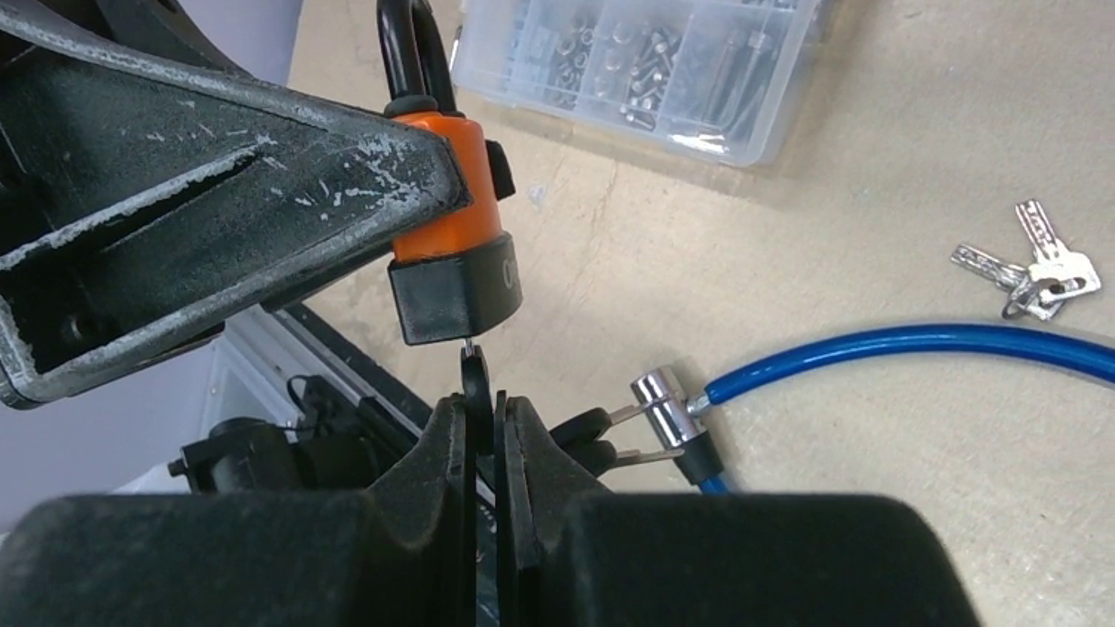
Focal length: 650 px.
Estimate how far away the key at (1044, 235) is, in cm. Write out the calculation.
Actual size ≈ 4.0 cm
Edges: (1028, 200), (1073, 297)
Size in pixels = √((1073 − 1028)² + (297 − 200)²) = 107 px
Depth = focal length × actual size / size in pixels = 650 × 4.0 / 107 = 24.3 cm
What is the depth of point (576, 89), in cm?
34.2
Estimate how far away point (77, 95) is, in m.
0.12
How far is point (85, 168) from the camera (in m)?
0.12
